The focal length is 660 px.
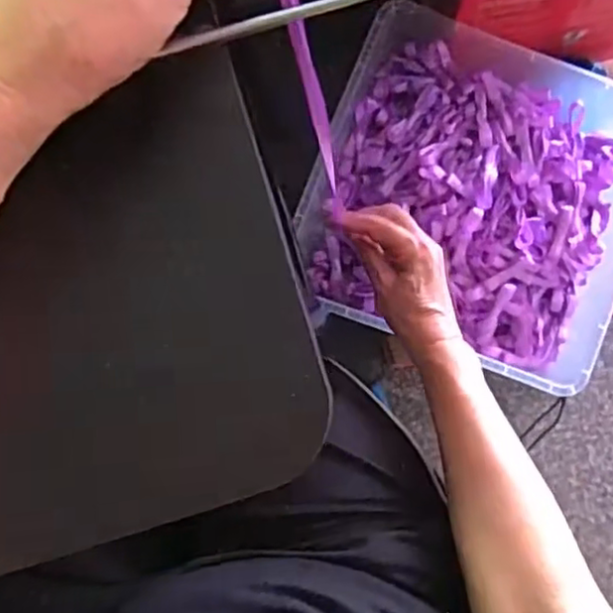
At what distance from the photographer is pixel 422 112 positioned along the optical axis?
25.00 inches

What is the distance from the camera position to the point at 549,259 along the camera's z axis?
2.021 feet

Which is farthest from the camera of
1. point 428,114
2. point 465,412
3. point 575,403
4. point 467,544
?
point 575,403

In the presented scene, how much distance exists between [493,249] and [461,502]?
0.880 feet

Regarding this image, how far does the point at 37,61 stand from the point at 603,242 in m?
0.578

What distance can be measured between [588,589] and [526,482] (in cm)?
7.6

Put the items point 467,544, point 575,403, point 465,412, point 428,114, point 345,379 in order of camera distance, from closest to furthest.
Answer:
point 467,544
point 465,412
point 345,379
point 428,114
point 575,403

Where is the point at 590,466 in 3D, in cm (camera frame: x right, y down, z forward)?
(43.7, 24.7, 95.5)

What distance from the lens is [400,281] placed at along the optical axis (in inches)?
19.57

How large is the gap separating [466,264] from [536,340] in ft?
0.346

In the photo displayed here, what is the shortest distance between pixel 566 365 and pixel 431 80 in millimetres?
312

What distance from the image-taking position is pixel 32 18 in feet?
0.689

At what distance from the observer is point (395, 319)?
50.0cm

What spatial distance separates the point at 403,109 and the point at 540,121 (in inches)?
5.43

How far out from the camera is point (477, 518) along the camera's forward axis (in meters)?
0.424

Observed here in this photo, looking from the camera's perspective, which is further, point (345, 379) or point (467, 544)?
point (345, 379)

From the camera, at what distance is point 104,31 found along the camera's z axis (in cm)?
22.0

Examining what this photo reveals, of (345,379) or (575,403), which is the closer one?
(345,379)

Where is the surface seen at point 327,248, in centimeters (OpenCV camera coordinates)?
(2.4, -5.7, 66.0)

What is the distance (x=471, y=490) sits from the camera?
1.429 feet

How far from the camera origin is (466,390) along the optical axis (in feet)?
1.548

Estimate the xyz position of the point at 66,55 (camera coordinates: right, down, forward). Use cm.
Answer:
(-7.1, -7.6, 21.5)
